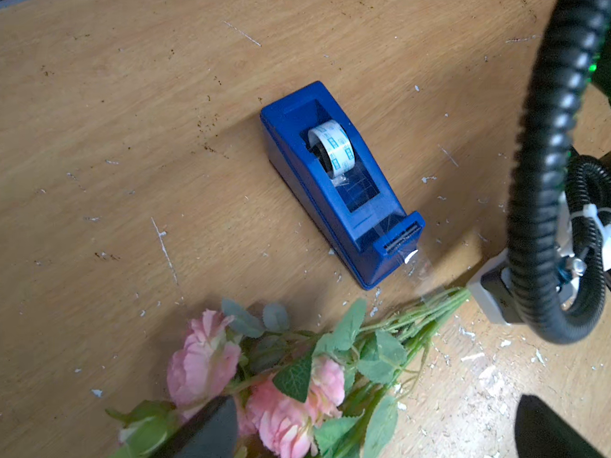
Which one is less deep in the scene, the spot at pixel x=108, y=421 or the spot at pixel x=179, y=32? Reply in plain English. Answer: In the depth comparison of the spot at pixel x=108, y=421 and the spot at pixel x=179, y=32, the closer one is the spot at pixel x=108, y=421.
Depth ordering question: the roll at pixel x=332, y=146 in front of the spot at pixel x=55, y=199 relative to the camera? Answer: yes
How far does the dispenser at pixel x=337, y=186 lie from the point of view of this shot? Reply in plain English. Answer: In this image, the depth of the dispenser at pixel x=337, y=186 is roughly 23.9 centimeters.
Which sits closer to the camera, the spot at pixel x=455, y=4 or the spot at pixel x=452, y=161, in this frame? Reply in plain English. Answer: Comparing the spot at pixel x=455, y=4 with the spot at pixel x=452, y=161, the nearer to the camera is the spot at pixel x=452, y=161.
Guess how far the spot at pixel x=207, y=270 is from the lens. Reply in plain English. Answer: The scene depth at the spot at pixel x=207, y=270 is 27.5 centimeters.
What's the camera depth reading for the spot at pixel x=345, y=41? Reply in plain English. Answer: The spot at pixel x=345, y=41 has a depth from the camera of 36.7 centimeters.
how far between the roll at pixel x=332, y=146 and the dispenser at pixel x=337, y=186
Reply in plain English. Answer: Straight-line distance, the roll at pixel x=332, y=146 to the dispenser at pixel x=337, y=186: 2.8 centimeters.
